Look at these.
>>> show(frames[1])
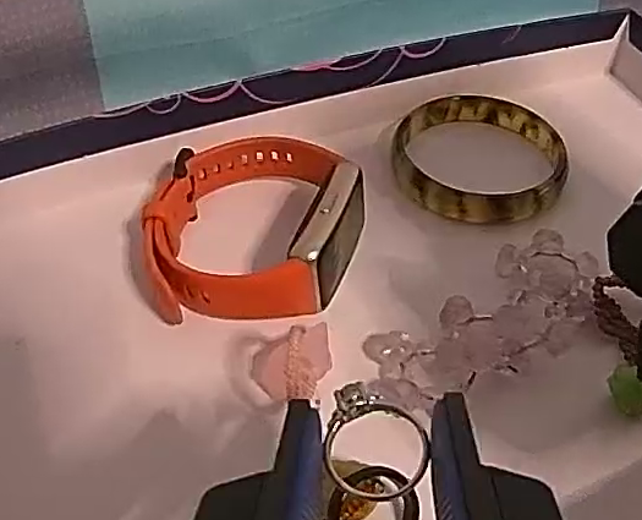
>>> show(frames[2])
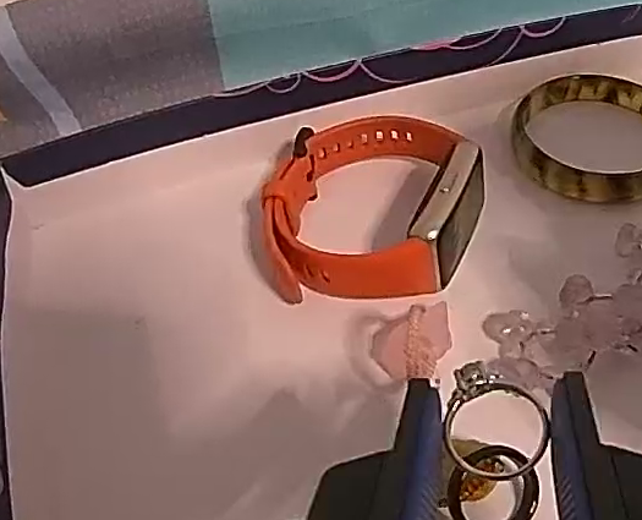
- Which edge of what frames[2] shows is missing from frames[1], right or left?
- left
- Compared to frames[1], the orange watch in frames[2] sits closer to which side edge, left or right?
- right
